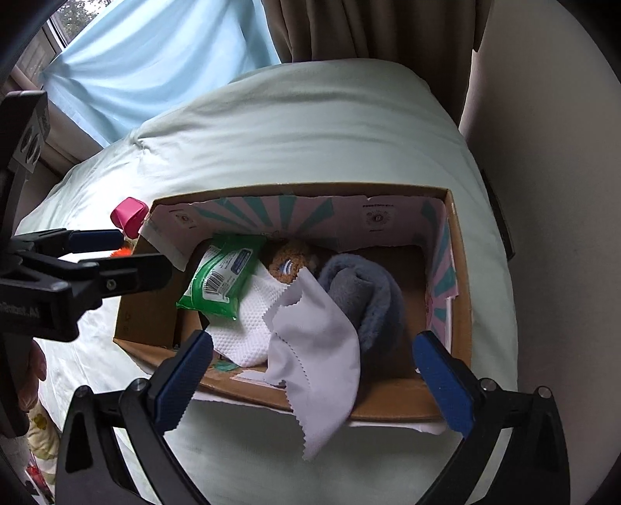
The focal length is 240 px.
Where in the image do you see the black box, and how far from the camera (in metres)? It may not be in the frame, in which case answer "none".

none

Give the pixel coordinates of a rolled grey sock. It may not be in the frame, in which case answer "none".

(361, 295)

